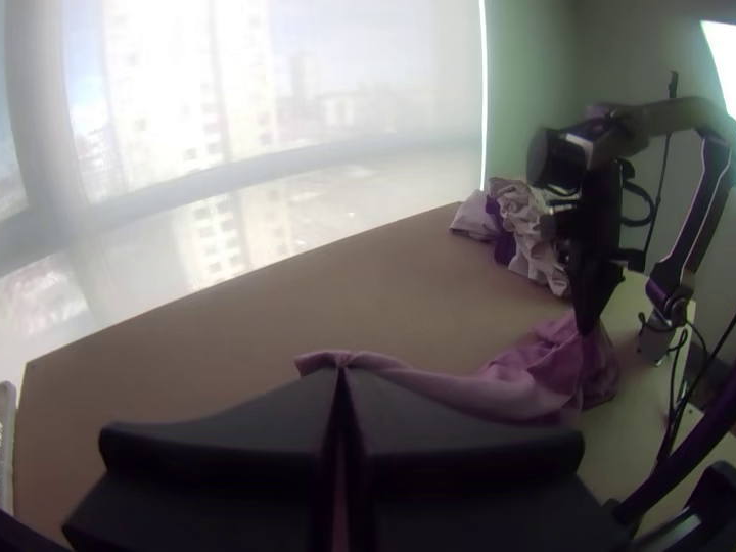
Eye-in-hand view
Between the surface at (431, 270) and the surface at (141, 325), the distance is 571 millimetres.
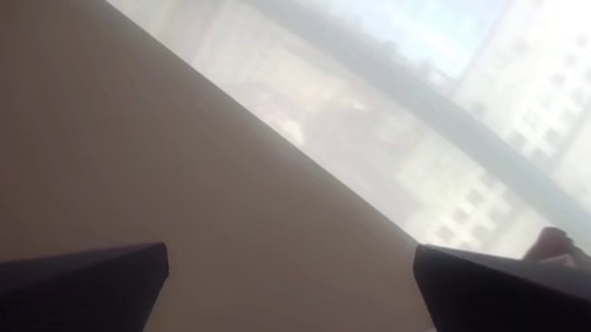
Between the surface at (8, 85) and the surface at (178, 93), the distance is 256 millimetres.
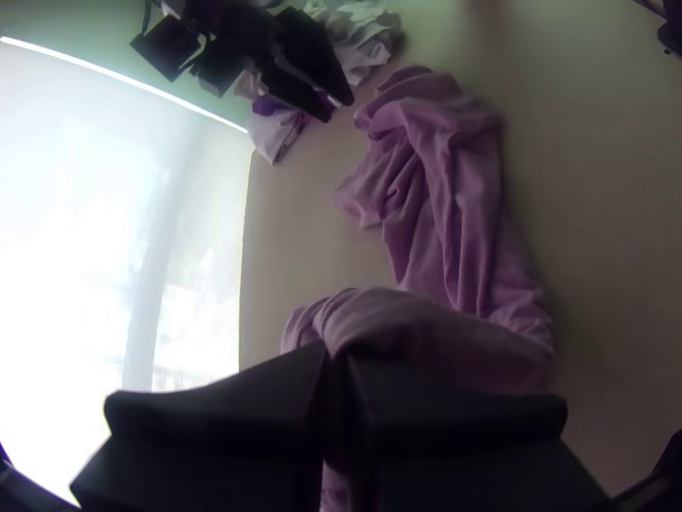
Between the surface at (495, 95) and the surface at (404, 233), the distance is 173 millimetres.
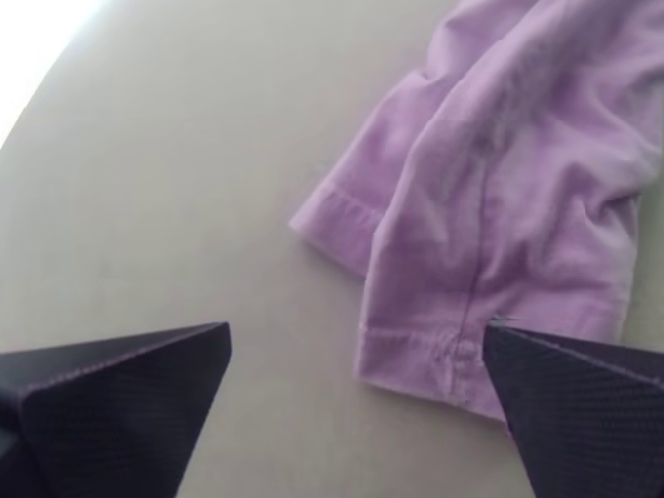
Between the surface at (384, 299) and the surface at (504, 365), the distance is 54 millimetres.
